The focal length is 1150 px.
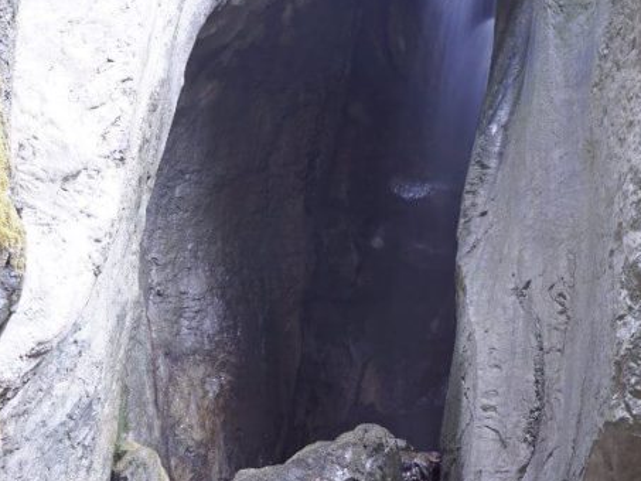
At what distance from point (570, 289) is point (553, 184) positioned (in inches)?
51.8

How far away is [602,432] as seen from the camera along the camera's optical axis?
33.0 feet

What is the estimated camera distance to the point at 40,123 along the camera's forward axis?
31.6 feet

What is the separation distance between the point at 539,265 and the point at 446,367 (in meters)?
6.50

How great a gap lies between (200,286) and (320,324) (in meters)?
3.06

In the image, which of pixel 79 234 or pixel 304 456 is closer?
pixel 79 234

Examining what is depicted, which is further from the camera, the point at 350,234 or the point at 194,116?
the point at 350,234

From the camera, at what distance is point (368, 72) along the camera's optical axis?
20.0m

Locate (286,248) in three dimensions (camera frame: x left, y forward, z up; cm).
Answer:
(54, 1831, -13)

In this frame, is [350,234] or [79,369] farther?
[350,234]

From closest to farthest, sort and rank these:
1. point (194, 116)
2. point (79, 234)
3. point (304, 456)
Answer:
point (79, 234) → point (304, 456) → point (194, 116)

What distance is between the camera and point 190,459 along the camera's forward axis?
600 inches

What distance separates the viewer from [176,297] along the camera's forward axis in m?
16.1

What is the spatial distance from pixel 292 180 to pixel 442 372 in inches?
155

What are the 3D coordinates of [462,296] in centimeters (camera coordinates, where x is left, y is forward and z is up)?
(-170, 1386, -67)

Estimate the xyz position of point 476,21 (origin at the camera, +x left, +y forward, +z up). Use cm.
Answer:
(-284, 2131, 398)

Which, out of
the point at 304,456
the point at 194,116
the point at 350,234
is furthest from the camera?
the point at 350,234

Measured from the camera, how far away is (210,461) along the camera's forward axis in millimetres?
15477

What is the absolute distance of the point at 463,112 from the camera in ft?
67.6

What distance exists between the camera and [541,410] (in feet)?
39.0

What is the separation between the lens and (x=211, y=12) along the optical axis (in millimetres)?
14434

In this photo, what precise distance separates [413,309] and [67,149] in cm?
1042

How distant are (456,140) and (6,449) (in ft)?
41.9
